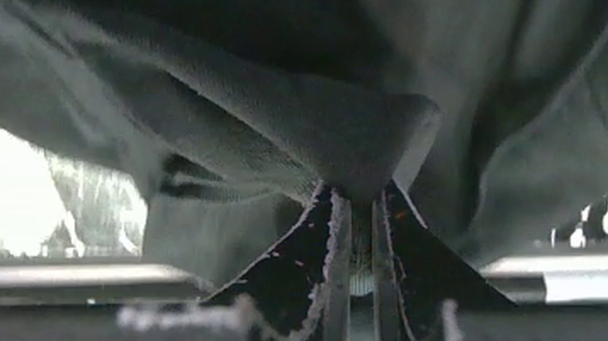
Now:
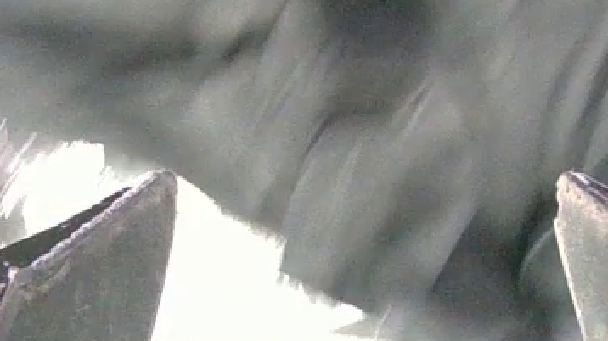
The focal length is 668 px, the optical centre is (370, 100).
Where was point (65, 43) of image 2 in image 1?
out of view
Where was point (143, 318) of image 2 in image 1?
on the gripper
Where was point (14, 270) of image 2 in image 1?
on the gripper
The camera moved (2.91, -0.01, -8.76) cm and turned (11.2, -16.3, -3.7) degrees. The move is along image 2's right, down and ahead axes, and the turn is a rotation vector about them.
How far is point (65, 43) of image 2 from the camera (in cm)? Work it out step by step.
Same point in image 1: out of view, so can't triangulate
Depth ~ 30.4 cm
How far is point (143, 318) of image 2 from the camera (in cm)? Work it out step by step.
Same point in image 1: it moves with the camera, so can't triangulate
Depth ~ 12.8 cm
